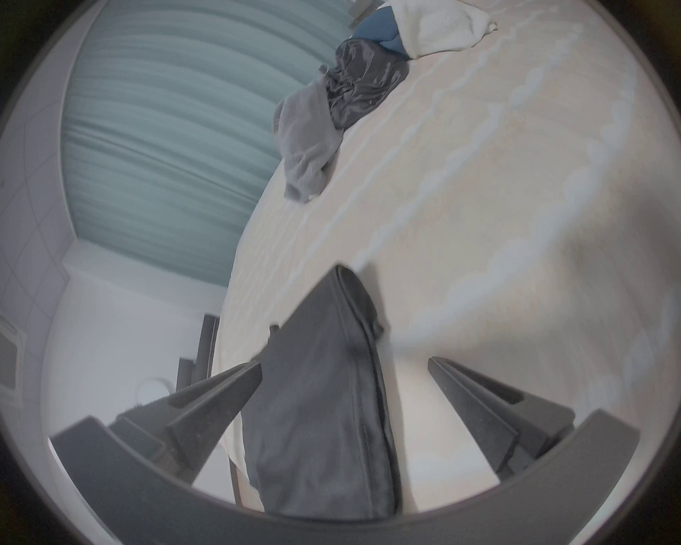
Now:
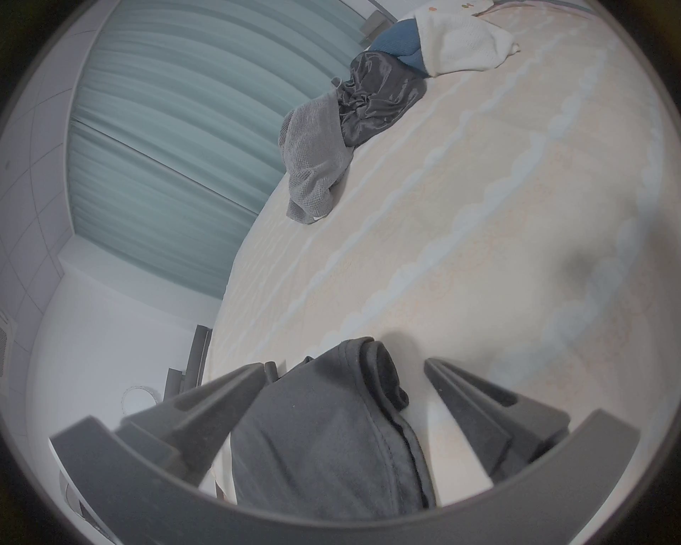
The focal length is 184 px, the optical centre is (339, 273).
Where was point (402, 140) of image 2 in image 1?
[384, 120]
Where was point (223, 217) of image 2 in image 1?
[223, 206]
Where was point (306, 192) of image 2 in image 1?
[300, 174]
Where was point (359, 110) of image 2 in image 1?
[345, 95]
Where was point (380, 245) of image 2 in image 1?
[363, 212]
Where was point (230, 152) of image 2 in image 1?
[226, 142]
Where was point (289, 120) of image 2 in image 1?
[281, 109]
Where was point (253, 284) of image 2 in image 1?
[256, 265]
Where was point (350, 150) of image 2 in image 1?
[340, 133]
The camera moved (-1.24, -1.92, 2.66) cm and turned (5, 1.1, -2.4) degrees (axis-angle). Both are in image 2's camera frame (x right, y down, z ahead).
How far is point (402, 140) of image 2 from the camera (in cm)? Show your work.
Match in image 1: (384, 120)
Lens distortion: too large to triangulate
Estimated depth ~ 18.2 cm
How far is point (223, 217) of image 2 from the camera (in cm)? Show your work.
Match in image 1: (223, 206)
Lens distortion: too large to triangulate
Estimated depth ~ 147.4 cm
